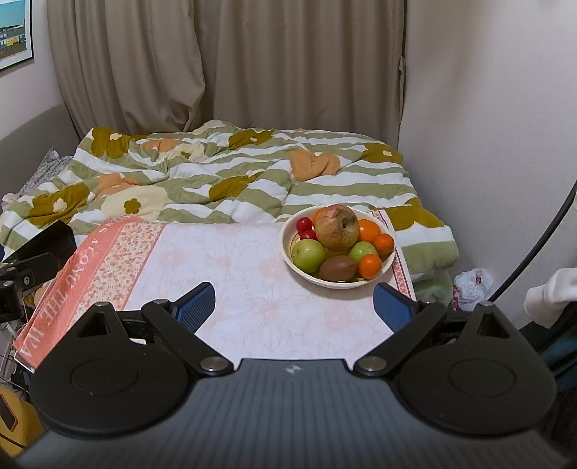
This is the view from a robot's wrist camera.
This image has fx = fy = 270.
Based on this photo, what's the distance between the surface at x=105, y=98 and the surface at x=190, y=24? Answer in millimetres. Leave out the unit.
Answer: 715
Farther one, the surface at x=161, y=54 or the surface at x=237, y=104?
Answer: surface at x=237, y=104
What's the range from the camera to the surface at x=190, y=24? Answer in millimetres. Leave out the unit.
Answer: 1019
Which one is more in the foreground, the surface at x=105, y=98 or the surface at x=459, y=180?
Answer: surface at x=459, y=180
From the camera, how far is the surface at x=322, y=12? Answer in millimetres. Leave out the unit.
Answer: 1072
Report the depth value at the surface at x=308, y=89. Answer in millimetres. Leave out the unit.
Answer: 1378
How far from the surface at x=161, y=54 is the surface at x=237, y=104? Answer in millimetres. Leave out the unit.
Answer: 553
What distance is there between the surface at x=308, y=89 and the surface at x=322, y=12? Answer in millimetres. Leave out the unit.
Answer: 464
